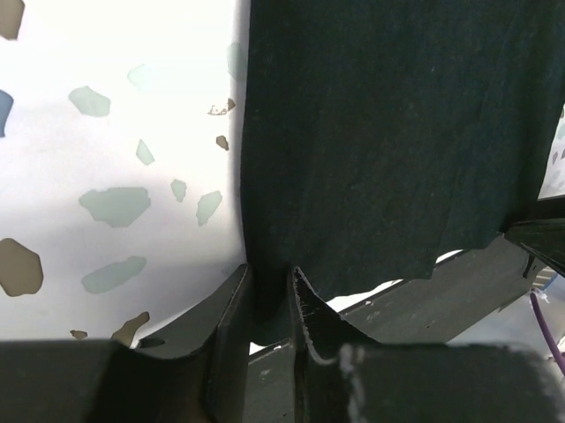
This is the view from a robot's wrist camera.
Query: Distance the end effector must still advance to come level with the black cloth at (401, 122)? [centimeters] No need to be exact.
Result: 6 cm
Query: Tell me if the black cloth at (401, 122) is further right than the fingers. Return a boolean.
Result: True
